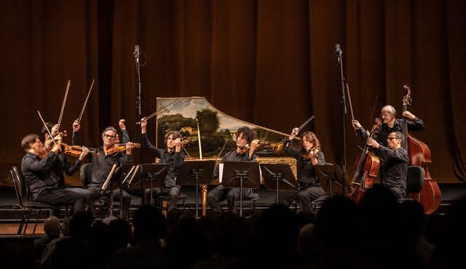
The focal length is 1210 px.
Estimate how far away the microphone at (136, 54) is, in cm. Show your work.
Edges: (137, 44), (136, 62)
True size across the line of sight ~ 21.5 cm
Size in the image = sqrt((137 - 136)**2 + (62 - 44)**2) = 18 px
Depth = focal length * true size / size in the image = 1210 * 21.5 / 18 = 1445.3 cm
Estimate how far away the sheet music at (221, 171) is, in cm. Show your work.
Edges: (221, 163), (220, 182)
True size across the line of sight ~ 24.0 cm
Size in the image = sqrt((221 - 220)**2 + (182 - 163)**2) = 19 px
Depth = focal length * true size / size in the image = 1210 * 24.0 / 19 = 1528.4 cm
